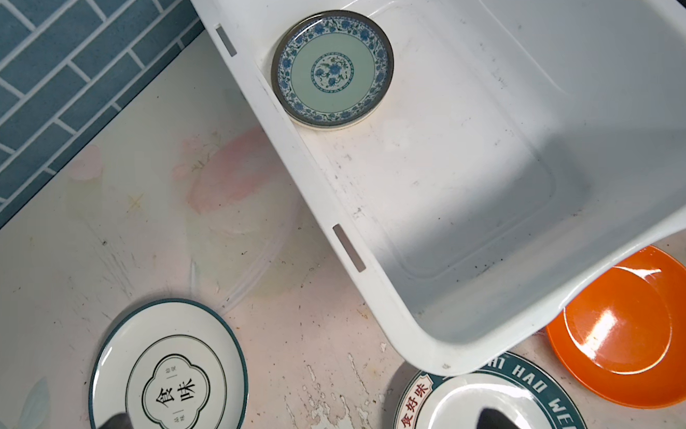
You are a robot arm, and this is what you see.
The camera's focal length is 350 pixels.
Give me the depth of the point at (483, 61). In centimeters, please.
45.6
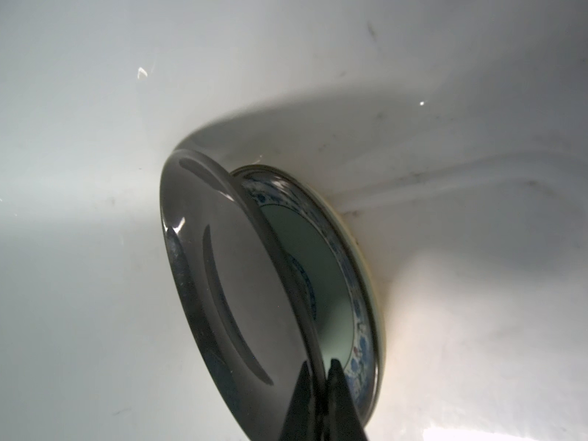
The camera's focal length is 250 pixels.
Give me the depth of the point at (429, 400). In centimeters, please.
10.1
